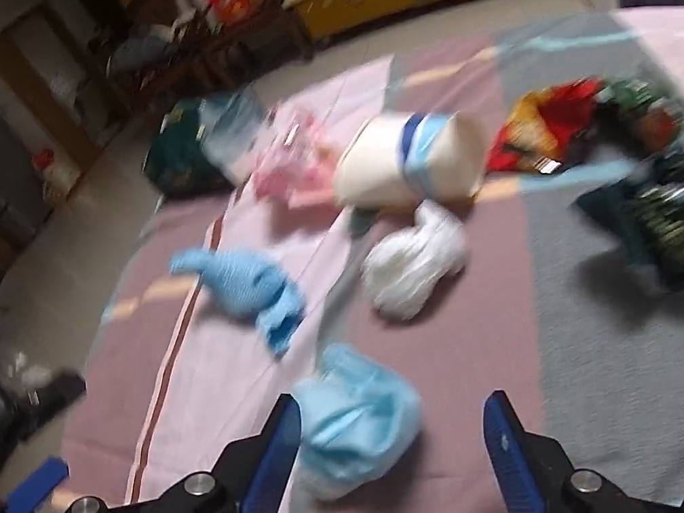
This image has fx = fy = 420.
1. Sweeping your gaze from the left side of the picture, which of the blue rag or the blue mask would you notice later?
a. the blue rag b. the blue mask
b.
2. If the photo is revealed on screen with an upward wipe, which of the blue rag or the blue mask shows up first?
a. the blue rag b. the blue mask
b.
3. Starting at the camera, which would the arm touch after the shorter straight move, the blue rag or the blue mask?
a. the blue rag b. the blue mask
b.
4. Is it true that the part of the cloth seen at (674, 400) is anywhere but the left half of the image?
a. no b. yes
b.
5. If the cup were put where the blue mask is and the blue mask where the cup is, would the blue mask be moving toward the camera?
a. yes b. no
b.
6. A mislabeled point sits on the blue mask although it was supposed to mark the blue rag. Is the mistake an offset to the right or left?
a. right b. left
a.
